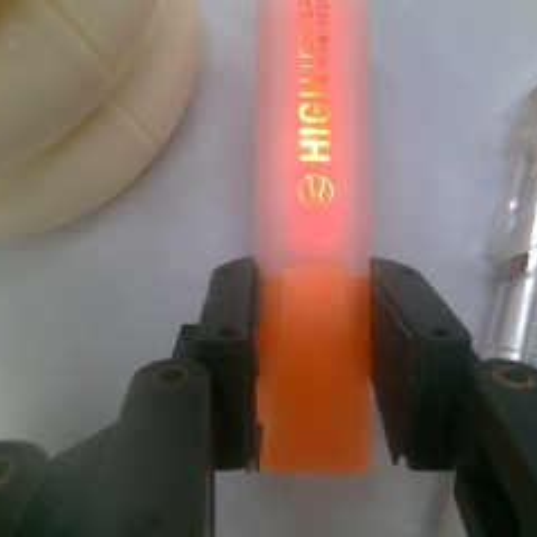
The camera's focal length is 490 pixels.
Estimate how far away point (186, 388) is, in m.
0.064
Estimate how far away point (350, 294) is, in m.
0.082
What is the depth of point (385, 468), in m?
0.117
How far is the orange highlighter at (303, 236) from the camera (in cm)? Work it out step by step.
Real size ≈ 1.9 cm
Edge pixels: (258, 237), (367, 236)
Size in pixels = √((367 − 258)² + (237 − 236)²) = 109 px
Depth = focal length × real size / size in pixels = 490 × 1.9 / 109 = 8.5 cm
